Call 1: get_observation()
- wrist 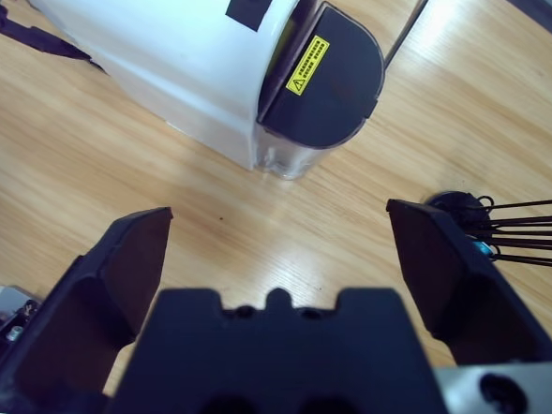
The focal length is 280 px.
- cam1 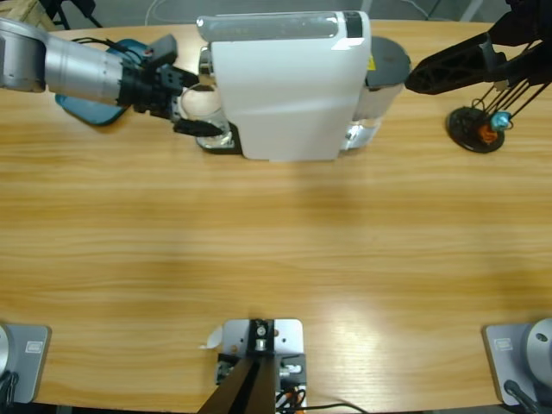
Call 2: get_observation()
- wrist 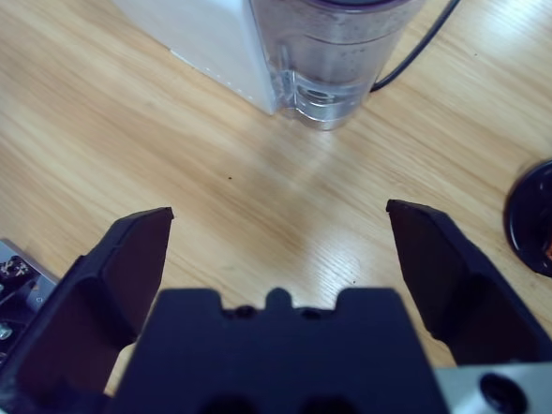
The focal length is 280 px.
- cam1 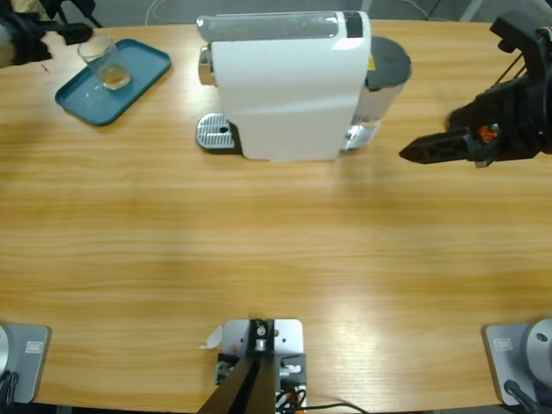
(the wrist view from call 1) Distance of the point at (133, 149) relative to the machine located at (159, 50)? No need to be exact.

Around 8 in.

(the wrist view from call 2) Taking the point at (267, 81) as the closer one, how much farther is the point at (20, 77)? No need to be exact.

The point at (20, 77) sits 4 in further back.

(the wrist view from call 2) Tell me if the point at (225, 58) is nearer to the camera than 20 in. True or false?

true

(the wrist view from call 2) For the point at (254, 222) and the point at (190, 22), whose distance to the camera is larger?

The point at (254, 222) is further.

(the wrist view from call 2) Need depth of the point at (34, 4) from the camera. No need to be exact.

Roughly 12 in.

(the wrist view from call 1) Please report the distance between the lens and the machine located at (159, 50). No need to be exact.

About 7 in.

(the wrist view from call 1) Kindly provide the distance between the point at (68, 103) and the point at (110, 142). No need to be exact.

That's roughly 3 in.

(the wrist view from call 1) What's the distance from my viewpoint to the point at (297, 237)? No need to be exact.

Estimated at 14 in.

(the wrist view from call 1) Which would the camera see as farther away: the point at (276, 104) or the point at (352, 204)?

Looks like the point at (352, 204).

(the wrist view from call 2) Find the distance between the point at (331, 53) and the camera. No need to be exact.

It's roughly 6 in from the lens.

